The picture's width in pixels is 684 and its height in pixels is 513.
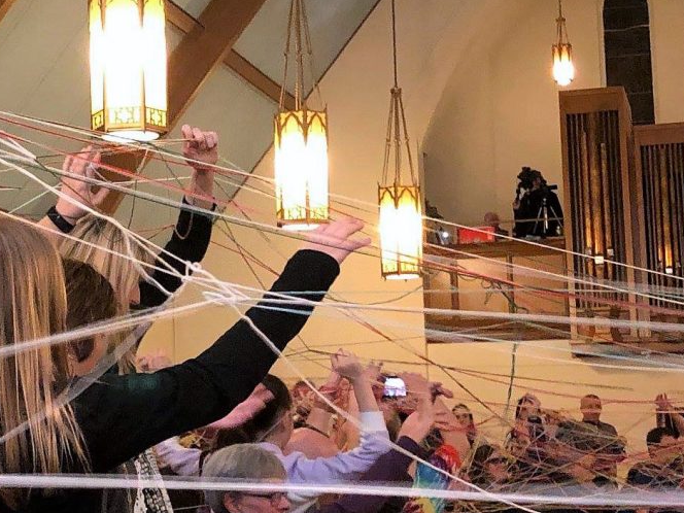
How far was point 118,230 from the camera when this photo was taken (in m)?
2.09

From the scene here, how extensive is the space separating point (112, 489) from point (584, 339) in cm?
679

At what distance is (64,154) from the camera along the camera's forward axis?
2.19 m

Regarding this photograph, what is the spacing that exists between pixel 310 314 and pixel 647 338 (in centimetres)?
713

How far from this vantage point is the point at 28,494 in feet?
4.69

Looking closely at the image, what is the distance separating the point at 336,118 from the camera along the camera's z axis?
9.43 meters

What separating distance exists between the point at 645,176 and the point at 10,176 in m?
4.64

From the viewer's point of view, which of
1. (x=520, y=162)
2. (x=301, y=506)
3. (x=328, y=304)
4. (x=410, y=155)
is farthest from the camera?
(x=520, y=162)

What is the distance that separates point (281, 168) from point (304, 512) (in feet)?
10.8

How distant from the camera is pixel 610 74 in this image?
34.1 ft

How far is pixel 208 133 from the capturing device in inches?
91.0

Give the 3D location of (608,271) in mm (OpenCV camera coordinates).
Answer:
(1852, 104, 9210)

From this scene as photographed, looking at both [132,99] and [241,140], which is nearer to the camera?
[132,99]

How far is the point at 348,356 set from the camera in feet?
8.80

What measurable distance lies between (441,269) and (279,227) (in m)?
0.33

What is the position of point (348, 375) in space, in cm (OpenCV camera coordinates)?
(1, 23, 259)

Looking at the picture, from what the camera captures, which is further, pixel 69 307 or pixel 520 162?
pixel 520 162

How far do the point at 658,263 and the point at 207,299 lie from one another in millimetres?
7861

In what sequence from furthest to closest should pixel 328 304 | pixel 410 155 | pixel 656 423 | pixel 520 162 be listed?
1. pixel 520 162
2. pixel 410 155
3. pixel 656 423
4. pixel 328 304

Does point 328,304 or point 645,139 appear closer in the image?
point 328,304

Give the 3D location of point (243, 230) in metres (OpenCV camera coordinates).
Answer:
(-0.64, -0.17, 8.66)

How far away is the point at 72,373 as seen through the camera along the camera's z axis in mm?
1548

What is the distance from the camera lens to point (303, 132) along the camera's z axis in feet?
19.0
